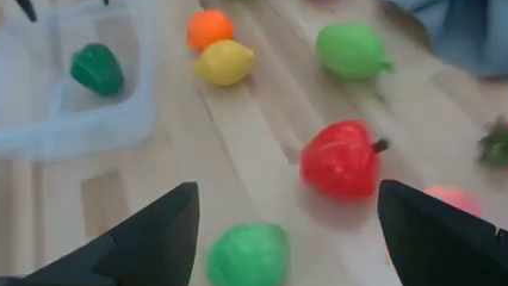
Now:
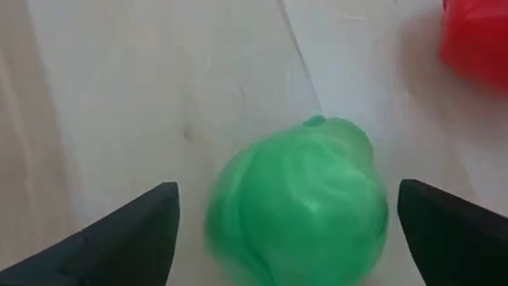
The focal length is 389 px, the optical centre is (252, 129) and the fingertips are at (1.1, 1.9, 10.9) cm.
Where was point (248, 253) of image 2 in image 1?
[221, 274]
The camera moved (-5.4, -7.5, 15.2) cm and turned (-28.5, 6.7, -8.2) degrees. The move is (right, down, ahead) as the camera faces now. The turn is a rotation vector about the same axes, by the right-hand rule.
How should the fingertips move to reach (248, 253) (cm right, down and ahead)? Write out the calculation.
Same point in image 1: (221, 274)
Lens distortion: small
Corrected for the turn = (221, 274) rotated by (28.5, -6.7, 8.2) degrees = (171, 66)
Shift in y = 66 - 253 = -187 px
Pixels from centre = 66 - 129 = -63 px
Depth = (focal length * move down - pixels from centre * move ahead) / shift = (389 * (-7.5) - (-63) * 15.2) / (-187) = (-2917.5 - (-957.6)) / (-187) = -1959.9 / (-187) = 10.5 cm
Right of the camera = (x - centre x) * depth / focal length = (248 - 252) * 10.5 / 389 = -0.1 cm
Down from the camera = (y - centre y) * depth / focal length = (253 - 129) * 10.5 / 389 = 3.3 cm
Offset = (right, down, depth) - fingertips = (-0.1, 3.3, 10.5) - (1.1, 1.9, 10.9) = (-1.2, 1.4, -0.4) cm
Between the fingers? maybe
